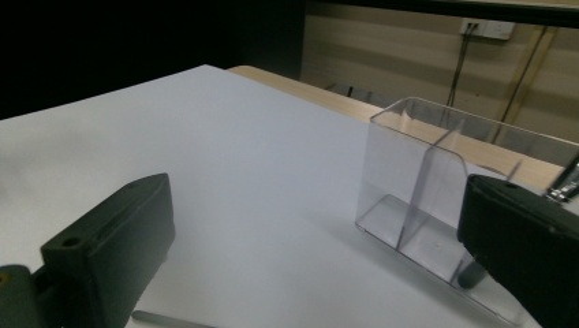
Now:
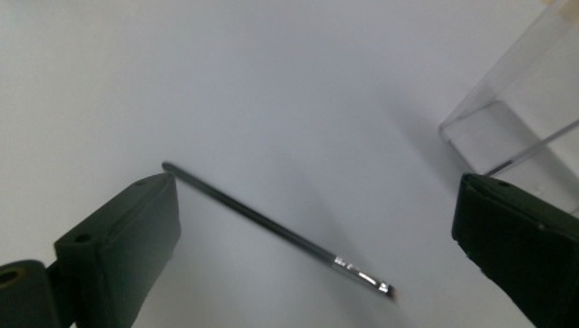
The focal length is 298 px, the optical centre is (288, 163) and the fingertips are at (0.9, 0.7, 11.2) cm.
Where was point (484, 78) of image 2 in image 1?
[362, 179]
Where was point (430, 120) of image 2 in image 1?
[346, 220]
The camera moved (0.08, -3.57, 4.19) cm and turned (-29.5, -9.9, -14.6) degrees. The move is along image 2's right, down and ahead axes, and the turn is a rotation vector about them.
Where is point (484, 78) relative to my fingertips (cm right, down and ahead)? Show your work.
Match in image 1: (362, 179)
Lens distortion: small, but the point shifts too little to triangulate reliably
Depth ≈ 21.5 cm
Right of the camera ≈ 14.3 cm
Down from the camera ≈ -6.2 cm
From the fingertips = (right, down, depth) − fingertips = (14.3, -6.2, 21.5) − (0.9, 0.7, 11.2) = (13.4, -6.9, 10.3) cm
Between the fingers? no
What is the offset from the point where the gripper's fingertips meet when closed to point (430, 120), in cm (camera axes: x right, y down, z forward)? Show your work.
Match in image 1: (346, 220)
Lens distortion: small
With the camera's turn undone = (346, 220) rotated by (29.5, 9.9, 14.6) degrees = (407, 84)
Shift in y = 84 − 120 = -36 px
Pixels from centre = 84 − 163 = -79 px
Depth = (focal length × move down − pixels from centre × move ahead) / shift = (298 × (-3.57) − (-79) × 4.19) / (-36) = (-1063.86 − (-331.01)) / (-36) = -732.85 / (-36) = 20.4 cm
Right of the camera = (x − centre x) × depth / focal length = (430 − 288) × 20.4 / 298 = 9.7 cm
Down from the camera = (y − centre y) × depth / focal length = (120 − 163) × 20.4 / 298 = -2.9 cm
From the fingertips = (right, down, depth) − fingertips = (9.7, -2.9, 20.4) − (0.9, 0.7, 11.2) = (8.8, -3.6, 9.2) cm
Between the fingers? no
